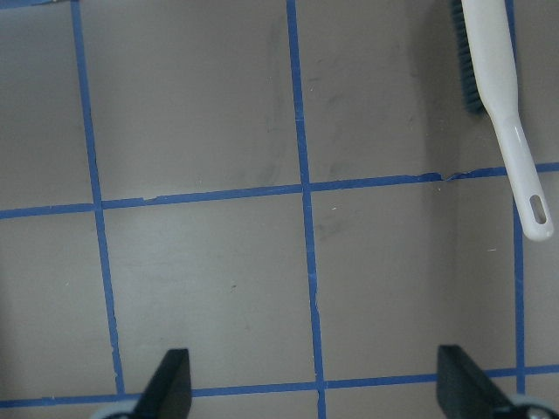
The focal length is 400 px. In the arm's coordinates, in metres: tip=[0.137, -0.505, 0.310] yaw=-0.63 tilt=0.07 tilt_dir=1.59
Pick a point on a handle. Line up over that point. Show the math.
Handle: pixel (533, 207)
Going straight down, the gripper lands at: (304, 248)
Gap right in the image ~ 0.214 m
Gap up in the image ~ 0.049 m
Image right, in the arm's axes = (cos(yaw), sin(yaw)) = (cos(-0.63), sin(-0.63)) = (0.808, -0.589)
Image up, in the arm's axes = (-sin(yaw), cos(yaw)) = (0.589, 0.808)
Move = gap right * image right + gap up * image up = 0.214 * (0.808, -0.589) + 0.049 * (0.589, 0.808) = (0.202, -0.086) m
New position = tip + move = (0.137, -0.505) + (0.202, -0.086) = (0.339, -0.591) m
Distance to move = sqrt(0.202**2 + (-0.086)**2) = 0.220 m
Lined up already (within 0.02 m)? 0.220 >= 0.02, so no
